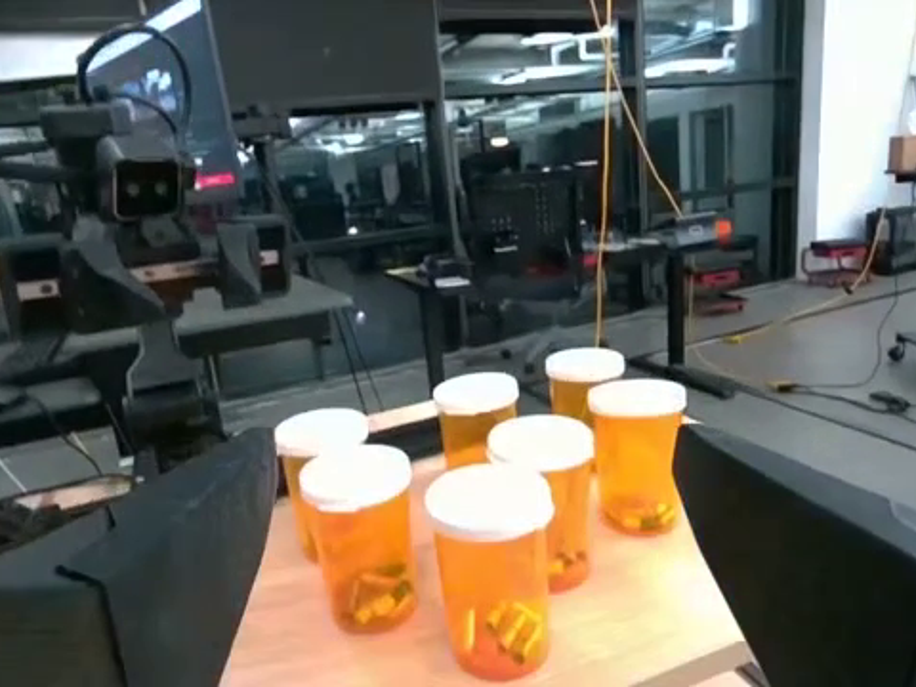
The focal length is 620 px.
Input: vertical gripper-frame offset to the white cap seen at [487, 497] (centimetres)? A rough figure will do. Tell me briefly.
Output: Looks like 8 centimetres down.
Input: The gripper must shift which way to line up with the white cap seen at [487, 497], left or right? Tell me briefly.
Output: Hmm, right.
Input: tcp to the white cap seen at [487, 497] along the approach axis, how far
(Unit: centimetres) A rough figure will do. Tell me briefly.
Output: Around 10 centimetres forward.
